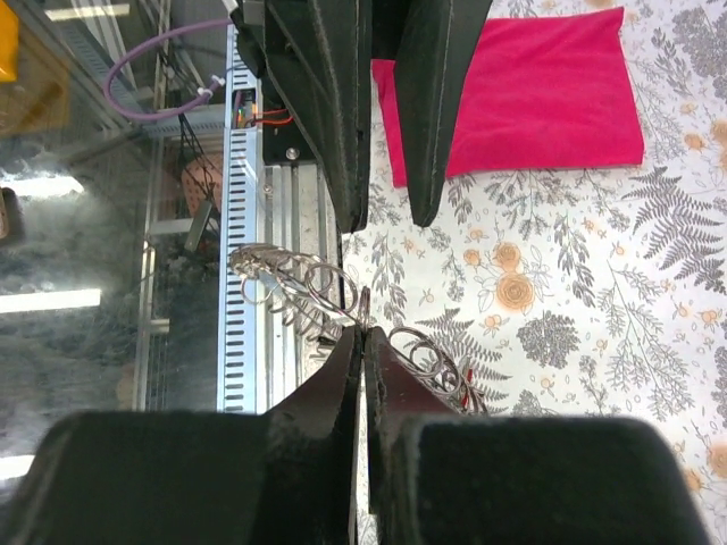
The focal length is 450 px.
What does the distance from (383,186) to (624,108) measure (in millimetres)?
292

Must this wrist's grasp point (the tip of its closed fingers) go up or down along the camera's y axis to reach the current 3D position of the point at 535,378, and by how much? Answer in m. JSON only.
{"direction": "down", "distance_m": 0.083}

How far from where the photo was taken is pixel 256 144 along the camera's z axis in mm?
527

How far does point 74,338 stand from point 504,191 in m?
0.496

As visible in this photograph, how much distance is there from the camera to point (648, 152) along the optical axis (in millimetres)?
513

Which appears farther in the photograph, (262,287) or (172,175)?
(172,175)

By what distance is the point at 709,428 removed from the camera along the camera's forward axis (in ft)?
1.405

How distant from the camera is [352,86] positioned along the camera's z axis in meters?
0.122

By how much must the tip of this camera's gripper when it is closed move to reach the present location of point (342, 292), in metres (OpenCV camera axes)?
(-0.026, -0.003, 0.324)

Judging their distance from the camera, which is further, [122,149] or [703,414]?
[122,149]

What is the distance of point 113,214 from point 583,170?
0.543 meters

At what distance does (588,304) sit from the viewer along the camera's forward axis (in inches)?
18.31

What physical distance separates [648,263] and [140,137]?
0.602 meters

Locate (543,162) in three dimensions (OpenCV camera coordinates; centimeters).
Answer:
(19.8, -12.9, 49.8)

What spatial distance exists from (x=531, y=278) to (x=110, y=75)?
1.828 feet

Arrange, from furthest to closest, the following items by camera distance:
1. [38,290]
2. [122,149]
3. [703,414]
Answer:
[122,149] → [38,290] → [703,414]

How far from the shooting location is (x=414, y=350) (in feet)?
1.437

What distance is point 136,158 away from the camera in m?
0.527

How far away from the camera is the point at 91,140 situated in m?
0.536

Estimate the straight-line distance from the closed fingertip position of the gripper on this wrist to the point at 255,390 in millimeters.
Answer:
334

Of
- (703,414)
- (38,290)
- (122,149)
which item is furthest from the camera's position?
(122,149)

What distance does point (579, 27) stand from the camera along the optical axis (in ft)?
1.757

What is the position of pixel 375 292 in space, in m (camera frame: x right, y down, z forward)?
(0.008, 0.016, 0.475)

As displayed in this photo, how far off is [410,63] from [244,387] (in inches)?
14.97

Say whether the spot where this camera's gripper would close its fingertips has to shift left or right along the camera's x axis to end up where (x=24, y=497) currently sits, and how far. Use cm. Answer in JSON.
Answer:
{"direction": "left", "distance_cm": 2.3}

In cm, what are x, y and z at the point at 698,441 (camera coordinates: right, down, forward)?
(32.0, 15.8, 42.5)

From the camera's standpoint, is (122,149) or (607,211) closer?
(607,211)
